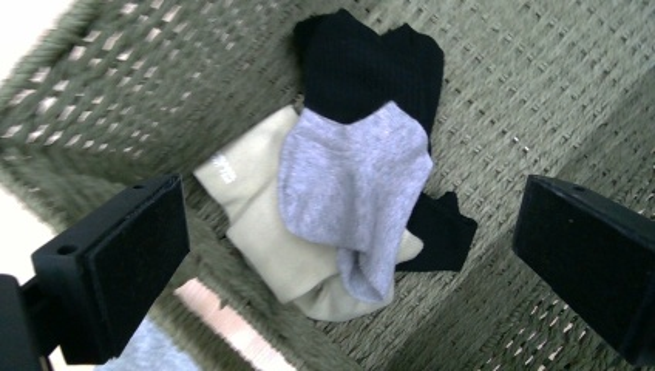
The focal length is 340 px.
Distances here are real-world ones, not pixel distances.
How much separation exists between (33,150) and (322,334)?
183 millimetres

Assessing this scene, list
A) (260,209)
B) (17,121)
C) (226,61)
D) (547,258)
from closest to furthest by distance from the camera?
(547,258)
(17,121)
(260,209)
(226,61)

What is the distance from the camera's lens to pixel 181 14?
0.158 meters

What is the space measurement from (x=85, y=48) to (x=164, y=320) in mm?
110

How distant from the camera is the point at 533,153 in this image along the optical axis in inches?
8.89

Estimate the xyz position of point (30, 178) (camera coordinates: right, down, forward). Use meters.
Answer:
(-0.112, -0.003, 0.126)

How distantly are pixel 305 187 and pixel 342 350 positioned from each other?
0.119 meters

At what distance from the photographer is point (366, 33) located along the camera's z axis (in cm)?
19.9

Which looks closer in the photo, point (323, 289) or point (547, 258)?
point (547, 258)

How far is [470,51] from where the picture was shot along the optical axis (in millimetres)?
228

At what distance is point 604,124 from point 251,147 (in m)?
0.238

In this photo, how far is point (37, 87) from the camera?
12.7cm

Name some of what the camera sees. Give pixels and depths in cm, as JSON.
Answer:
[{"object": "cream sock", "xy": [255, 232], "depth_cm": 19.4}, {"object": "black sock", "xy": [371, 64], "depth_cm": 19.1}, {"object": "grey sock", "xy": [356, 186], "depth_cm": 16.2}]

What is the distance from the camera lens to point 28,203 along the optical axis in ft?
0.389

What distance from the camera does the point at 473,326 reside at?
22.6cm

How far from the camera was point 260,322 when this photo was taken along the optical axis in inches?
6.45

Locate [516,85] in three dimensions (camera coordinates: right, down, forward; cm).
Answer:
(12.9, -6.8, 22.7)

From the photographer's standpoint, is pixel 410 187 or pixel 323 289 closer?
pixel 410 187
